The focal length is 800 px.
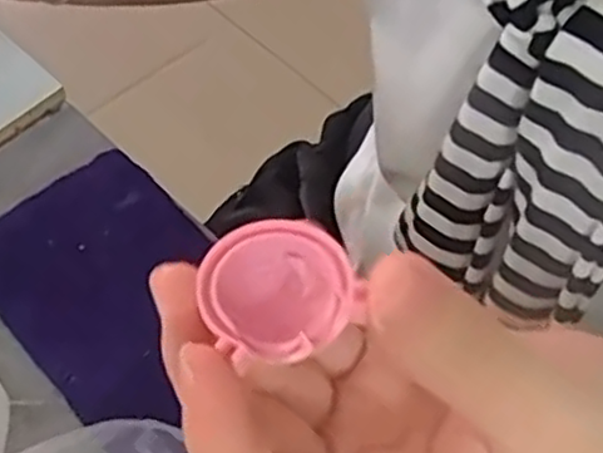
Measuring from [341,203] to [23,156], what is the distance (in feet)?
0.617

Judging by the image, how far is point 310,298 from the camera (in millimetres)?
162

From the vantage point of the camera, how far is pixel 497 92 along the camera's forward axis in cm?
26.0

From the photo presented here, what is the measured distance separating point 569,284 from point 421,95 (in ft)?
0.283

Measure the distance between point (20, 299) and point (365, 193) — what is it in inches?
8.45

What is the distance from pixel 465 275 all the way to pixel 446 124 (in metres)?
0.059

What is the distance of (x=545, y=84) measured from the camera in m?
0.239

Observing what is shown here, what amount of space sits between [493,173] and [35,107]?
186 mm

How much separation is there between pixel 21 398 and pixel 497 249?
17.4 centimetres

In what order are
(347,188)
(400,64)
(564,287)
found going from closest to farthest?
(564,287), (400,64), (347,188)

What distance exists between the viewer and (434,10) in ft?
0.928

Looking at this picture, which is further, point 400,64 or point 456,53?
point 400,64

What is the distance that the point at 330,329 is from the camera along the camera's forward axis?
15.3 cm

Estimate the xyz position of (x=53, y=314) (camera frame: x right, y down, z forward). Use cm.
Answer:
(-8.6, 3.0, 26.7)

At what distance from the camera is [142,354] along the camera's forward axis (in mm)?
258

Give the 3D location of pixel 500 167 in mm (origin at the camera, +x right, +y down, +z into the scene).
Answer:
(64, -19, 278)

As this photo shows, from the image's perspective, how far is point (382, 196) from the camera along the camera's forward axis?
417 mm

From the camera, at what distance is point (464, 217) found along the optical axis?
29.4 centimetres

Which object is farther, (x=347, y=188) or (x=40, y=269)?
(x=347, y=188)

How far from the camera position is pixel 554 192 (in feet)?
0.830

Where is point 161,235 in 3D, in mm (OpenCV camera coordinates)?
(-50, 3, 283)

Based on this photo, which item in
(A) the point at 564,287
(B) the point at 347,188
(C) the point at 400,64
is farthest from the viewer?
(B) the point at 347,188

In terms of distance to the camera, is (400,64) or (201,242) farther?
(400,64)
